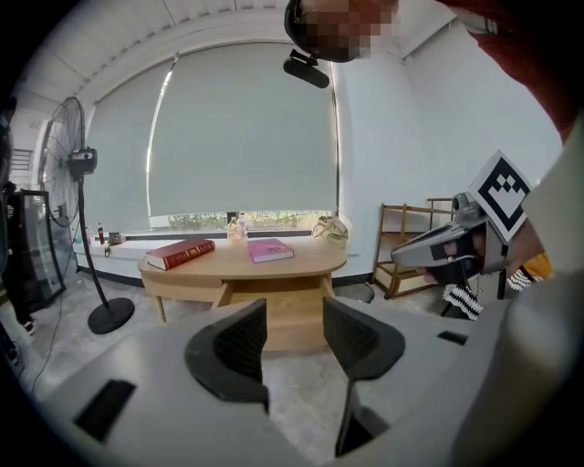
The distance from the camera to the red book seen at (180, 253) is 46 cm.
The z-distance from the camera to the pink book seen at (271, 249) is 56 cm.
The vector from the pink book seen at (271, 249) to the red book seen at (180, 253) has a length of 38 cm.
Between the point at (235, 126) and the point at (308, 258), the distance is 116 cm.
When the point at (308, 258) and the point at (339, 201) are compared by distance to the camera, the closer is the point at (308, 258).
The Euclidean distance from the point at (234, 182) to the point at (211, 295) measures 87 cm.
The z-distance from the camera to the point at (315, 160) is 107 cm.
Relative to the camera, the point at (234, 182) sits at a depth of 102 cm.
